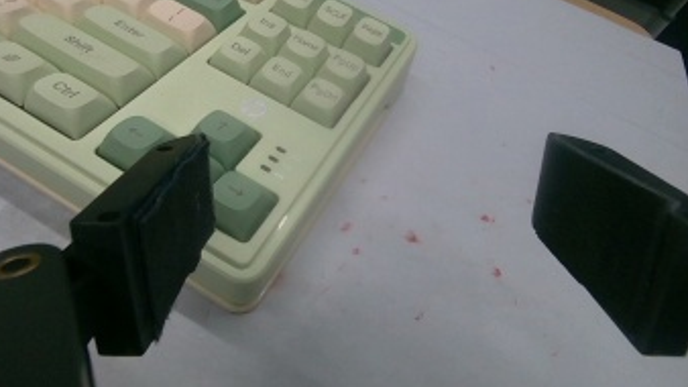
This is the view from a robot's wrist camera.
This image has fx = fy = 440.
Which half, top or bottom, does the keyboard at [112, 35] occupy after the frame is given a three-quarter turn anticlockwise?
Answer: top
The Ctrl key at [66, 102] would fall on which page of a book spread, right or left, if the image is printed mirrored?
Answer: right
